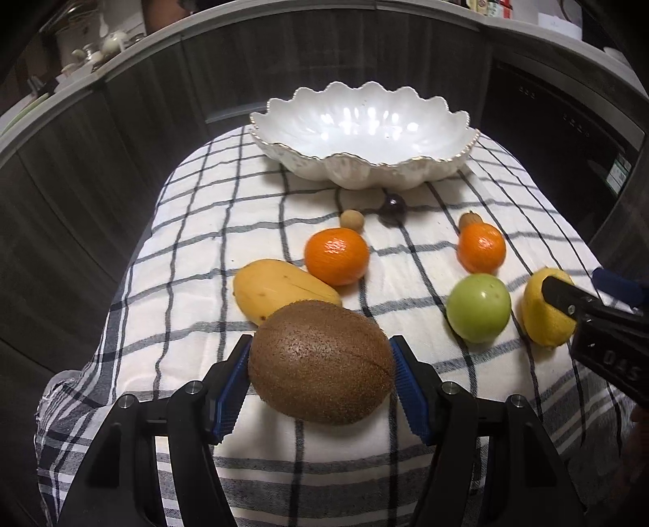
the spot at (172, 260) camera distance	8.8 in
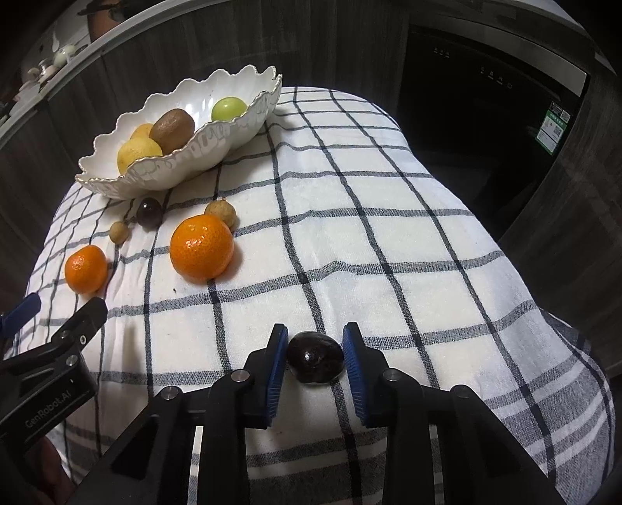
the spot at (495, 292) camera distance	5.6 in
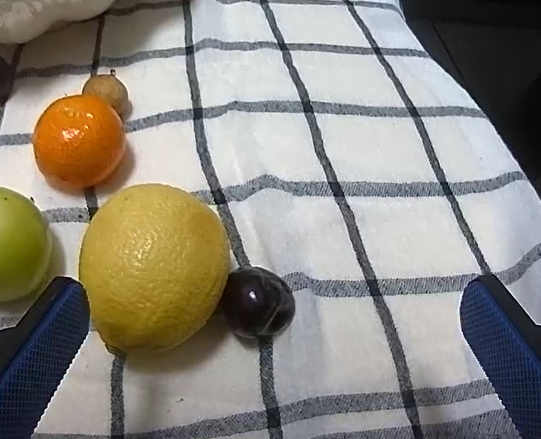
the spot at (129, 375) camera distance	6.7 in
